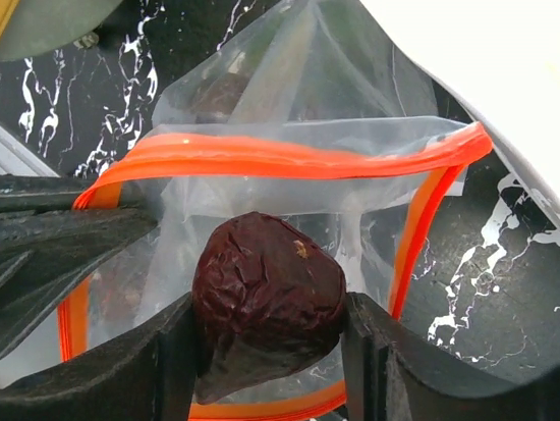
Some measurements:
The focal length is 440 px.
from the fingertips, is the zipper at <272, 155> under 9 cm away Yes.
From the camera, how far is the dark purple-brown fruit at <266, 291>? 11.7 cm.
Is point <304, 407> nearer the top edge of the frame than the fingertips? No.
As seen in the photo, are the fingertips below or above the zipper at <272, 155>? Below.
